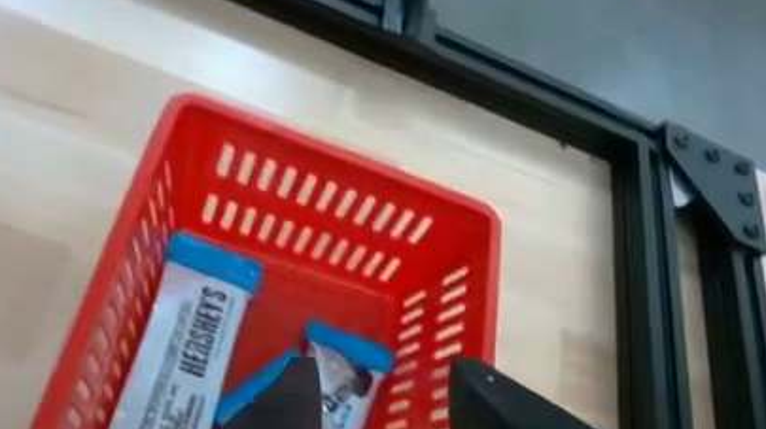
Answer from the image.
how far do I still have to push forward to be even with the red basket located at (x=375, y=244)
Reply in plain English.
The red basket located at (x=375, y=244): 120 mm.

